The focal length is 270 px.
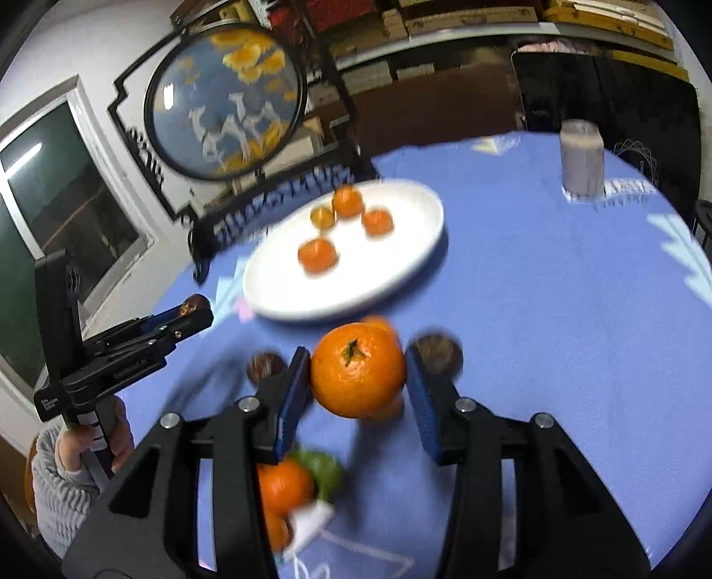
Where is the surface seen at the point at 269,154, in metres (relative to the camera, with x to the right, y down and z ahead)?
(-0.152, -0.223, 0.423)

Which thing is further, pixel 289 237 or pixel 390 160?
pixel 390 160

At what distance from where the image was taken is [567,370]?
0.14 metres

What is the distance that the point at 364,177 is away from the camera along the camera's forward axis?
1.520 feet

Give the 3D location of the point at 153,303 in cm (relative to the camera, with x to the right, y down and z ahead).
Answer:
(-101.1, 10.5, 108.7)

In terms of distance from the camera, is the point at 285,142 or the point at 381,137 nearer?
the point at 285,142

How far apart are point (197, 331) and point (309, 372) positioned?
13.1 centimetres

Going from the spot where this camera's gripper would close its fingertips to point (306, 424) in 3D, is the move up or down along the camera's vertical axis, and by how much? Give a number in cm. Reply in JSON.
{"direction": "down", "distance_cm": 7.5}

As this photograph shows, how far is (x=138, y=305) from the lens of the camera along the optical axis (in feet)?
3.30

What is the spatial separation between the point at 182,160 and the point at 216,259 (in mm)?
212

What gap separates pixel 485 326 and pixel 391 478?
13.3cm

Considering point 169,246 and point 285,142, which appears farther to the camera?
point 169,246

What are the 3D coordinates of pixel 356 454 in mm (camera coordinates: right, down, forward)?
(0, 119, 161)

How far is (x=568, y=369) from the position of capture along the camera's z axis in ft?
0.46

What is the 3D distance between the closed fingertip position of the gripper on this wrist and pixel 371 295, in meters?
0.10

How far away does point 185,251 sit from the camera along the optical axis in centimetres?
124.1

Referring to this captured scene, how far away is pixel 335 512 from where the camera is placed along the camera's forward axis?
132 millimetres

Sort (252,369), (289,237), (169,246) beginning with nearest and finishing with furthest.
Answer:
(252,369), (289,237), (169,246)

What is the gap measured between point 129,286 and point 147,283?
0.11 meters

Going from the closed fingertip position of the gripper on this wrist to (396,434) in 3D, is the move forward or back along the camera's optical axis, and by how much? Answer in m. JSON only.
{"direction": "forward", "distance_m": 0.035}

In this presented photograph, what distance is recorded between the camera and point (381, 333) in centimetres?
12.1

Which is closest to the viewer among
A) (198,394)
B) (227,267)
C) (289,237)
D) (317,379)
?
(317,379)

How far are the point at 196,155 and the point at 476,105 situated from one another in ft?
3.18

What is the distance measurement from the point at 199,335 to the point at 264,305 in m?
0.14

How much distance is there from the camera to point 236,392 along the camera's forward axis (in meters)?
0.24

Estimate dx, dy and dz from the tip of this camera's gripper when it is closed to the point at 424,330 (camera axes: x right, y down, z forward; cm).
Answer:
(5.5, 0.3, 9.0)

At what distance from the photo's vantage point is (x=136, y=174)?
3.088 ft
